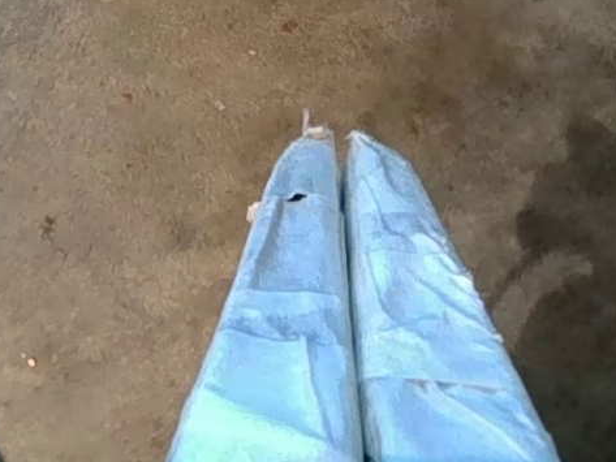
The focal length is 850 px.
Euclidean the surface at <202, 93>–the surface at <413, 8> - 0.160 metres
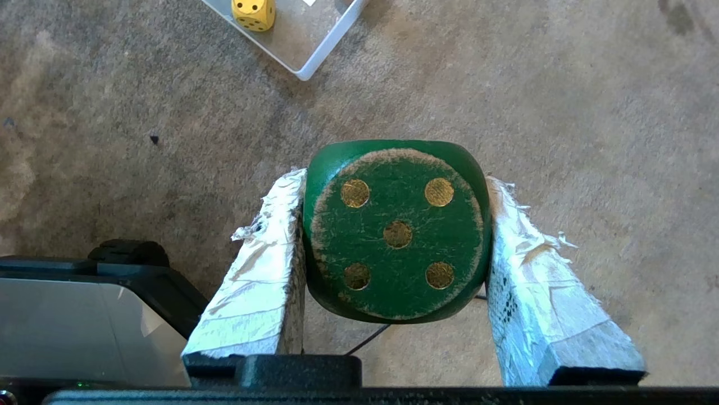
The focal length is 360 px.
Euclidean the surface at <243, 211>–the surface at <55, 63> - 0.381 metres
